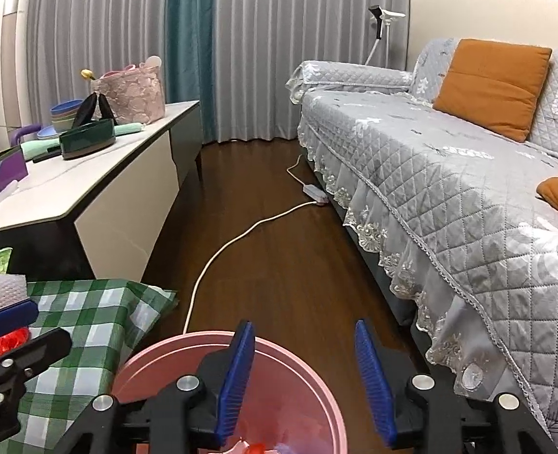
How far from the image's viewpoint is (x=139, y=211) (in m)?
0.580

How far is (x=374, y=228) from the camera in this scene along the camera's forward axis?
0.653 metres

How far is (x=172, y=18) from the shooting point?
1570 mm

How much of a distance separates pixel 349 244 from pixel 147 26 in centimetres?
199.6

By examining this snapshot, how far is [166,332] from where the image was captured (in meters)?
0.645

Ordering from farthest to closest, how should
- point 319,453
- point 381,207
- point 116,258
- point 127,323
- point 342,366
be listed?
point 381,207
point 342,366
point 116,258
point 127,323
point 319,453

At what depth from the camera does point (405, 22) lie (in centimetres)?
169.1

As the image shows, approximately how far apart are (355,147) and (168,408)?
0.773m

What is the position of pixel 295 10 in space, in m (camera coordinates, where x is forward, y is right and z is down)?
(1.679, 0.074, -1.533)

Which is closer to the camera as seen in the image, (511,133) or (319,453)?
(319,453)

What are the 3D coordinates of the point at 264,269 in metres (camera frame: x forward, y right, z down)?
(0.860, -0.043, 0.124)

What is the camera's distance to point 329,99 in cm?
113.8

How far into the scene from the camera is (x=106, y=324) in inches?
10.89

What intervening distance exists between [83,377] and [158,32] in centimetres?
218.1

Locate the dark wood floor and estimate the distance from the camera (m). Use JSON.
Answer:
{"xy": [284, 276], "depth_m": 0.829}

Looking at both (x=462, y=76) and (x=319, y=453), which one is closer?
(x=319, y=453)

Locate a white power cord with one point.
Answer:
(244, 234)

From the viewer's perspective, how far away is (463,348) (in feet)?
1.144

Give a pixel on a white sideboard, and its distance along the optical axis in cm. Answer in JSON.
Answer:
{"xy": [111, 194], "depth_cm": 44.0}

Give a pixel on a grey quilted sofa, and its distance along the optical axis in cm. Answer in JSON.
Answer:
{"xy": [472, 189], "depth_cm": 34.3}

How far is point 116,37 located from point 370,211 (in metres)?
2.157
